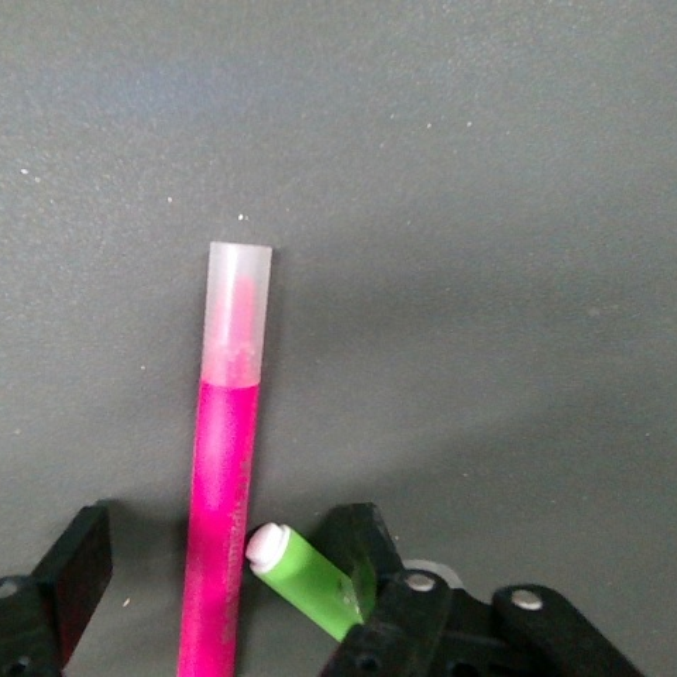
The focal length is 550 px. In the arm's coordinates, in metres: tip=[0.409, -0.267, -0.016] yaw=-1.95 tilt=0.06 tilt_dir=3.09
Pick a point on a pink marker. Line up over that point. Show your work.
Pink marker: pixel (226, 467)
Where the gripper would land: (230, 551)
Error right in the image: about 0.001 m
Error up in the image: about 0.034 m
Image right, in the arm's axes = (cos(yaw), sin(yaw)) = (cos(-1.95), sin(-1.95)) = (-0.370, -0.929)
Image up, in the arm's axes = (-sin(yaw), cos(yaw)) = (0.929, -0.370)
Move = error right * image right + error up * image up = 0.001 * (-0.370, -0.929) + 0.034 * (0.929, -0.370) = (0.031, -0.014) m
Goal = tip + move = (0.409, -0.267) + (0.031, -0.014) = (0.440, -0.281) m
Length of the move = sqrt(0.031^2 + (-0.014)^2) = 0.034 m
Lined up to begin with (within 0.02 m)? 0.034 >= 0.02, so no
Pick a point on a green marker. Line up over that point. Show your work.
Green marker: pixel (310, 576)
Where the gripper would land: (230, 551)
Error right in the image: about 0.023 m
Error up in the image: about -0.001 m
Image right, in the arm's axes = (cos(yaw), sin(yaw)) = (cos(-1.95), sin(-1.95)) = (-0.370, -0.929)
Image up, in the arm's axes = (-sin(yaw), cos(yaw)) = (0.929, -0.370)
Move = error right * image right + error up * image up = 0.023 * (-0.370, -0.929) + (-0.001) * (0.929, -0.370) = (-0.009, -0.021) m
Goal = tip + move = (0.409, -0.267) + (-0.009, -0.021) = (0.400, -0.288) m
Length of the move = sqrt((-0.009)^2 + (-0.021)^2) = 0.023 m
Lined up to begin with (within 0.02 m)? 0.023 >= 0.02, so no
